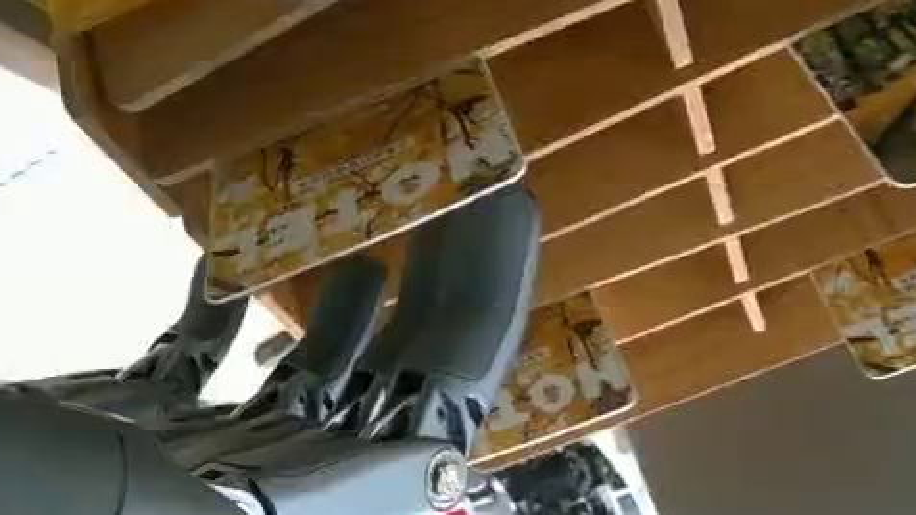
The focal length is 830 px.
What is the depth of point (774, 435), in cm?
32.8
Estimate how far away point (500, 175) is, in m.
0.13
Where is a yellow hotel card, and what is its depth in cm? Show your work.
Position in the image: (363, 173)
Opposite edges: (204, 242), (506, 114)
Span in the image = sqrt((506 - 204)**2 + (242 - 114)**2) = 328 px
Actual span ~ 5.7 cm
Depth = focal length * actual span / span in the image = 830 * 5.7 / 328 = 14.4 cm
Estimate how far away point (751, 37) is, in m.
0.16
